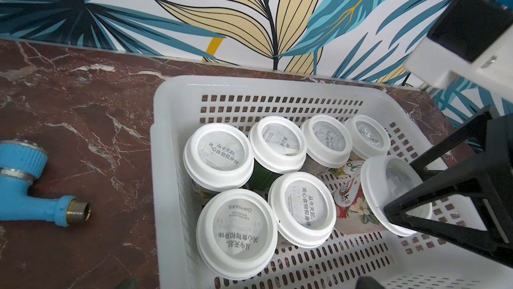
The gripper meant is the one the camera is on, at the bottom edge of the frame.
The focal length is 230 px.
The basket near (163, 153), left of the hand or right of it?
left
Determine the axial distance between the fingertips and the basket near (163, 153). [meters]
0.102 meters
